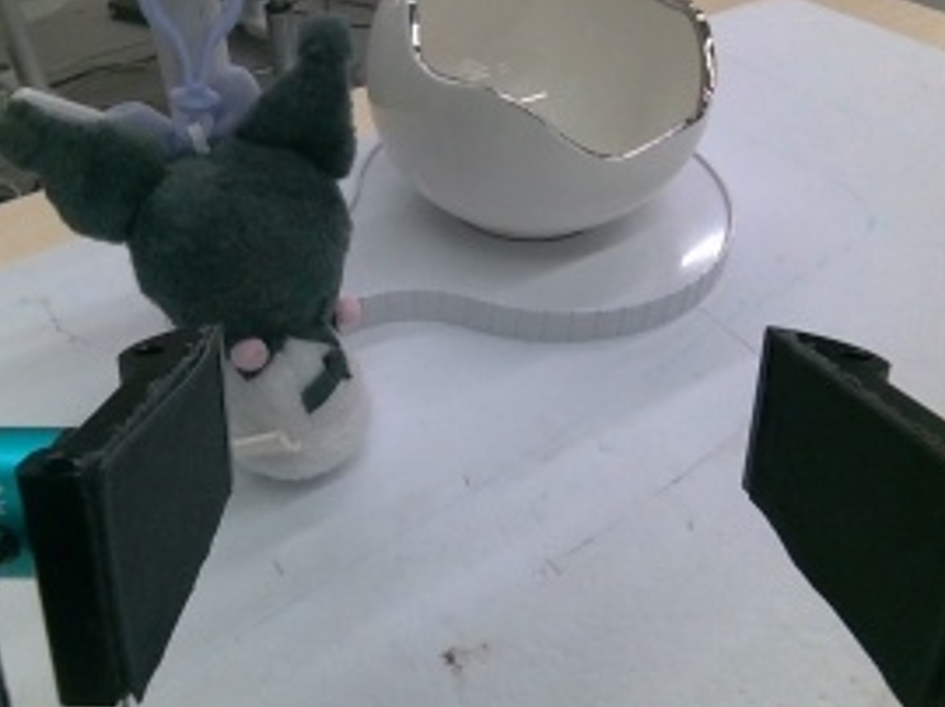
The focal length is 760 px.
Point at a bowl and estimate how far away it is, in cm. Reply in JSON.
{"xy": [544, 57], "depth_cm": 33.8}
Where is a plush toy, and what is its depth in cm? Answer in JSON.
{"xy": [229, 215], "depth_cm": 19.4}
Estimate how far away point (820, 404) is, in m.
0.09
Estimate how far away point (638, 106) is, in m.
0.32
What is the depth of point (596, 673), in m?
0.20
